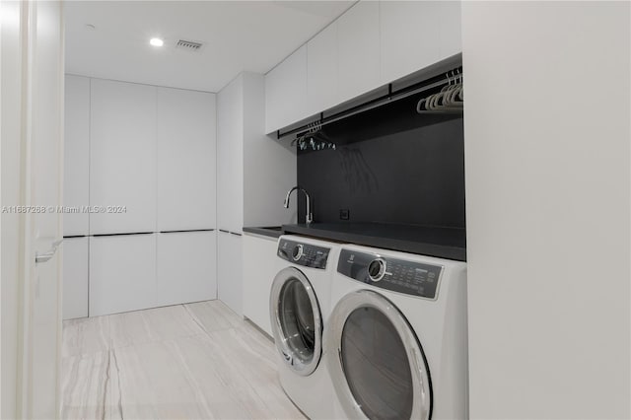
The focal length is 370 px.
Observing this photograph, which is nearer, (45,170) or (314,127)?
(45,170)

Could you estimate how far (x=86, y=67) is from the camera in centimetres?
331

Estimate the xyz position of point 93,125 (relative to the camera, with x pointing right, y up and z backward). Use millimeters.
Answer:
(-2130, 808, -3562)

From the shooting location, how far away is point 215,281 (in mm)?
4133

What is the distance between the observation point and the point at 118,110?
367 cm

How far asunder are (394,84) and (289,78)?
131 centimetres

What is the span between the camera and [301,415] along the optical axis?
187 centimetres

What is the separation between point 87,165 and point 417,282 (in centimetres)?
348

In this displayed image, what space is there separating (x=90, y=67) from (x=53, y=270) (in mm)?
2569

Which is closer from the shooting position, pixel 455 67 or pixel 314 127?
pixel 455 67

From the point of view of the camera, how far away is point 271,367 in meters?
2.42

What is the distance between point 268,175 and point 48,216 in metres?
2.31

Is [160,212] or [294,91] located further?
[160,212]

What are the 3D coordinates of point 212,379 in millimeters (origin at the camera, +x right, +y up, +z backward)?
(-631, -1035, -2275)

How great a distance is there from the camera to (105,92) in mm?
3615

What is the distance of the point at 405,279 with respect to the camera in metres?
1.25

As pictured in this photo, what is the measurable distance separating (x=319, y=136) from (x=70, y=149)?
7.68ft

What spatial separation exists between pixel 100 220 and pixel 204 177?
108 cm

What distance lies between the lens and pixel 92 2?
2.26 m

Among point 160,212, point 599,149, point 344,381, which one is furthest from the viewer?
point 160,212

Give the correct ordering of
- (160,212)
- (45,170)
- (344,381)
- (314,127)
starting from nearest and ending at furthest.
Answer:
(45,170) < (344,381) < (314,127) < (160,212)

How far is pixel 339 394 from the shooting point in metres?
1.58

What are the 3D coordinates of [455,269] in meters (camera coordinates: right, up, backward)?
(0.42, -0.18, -1.11)
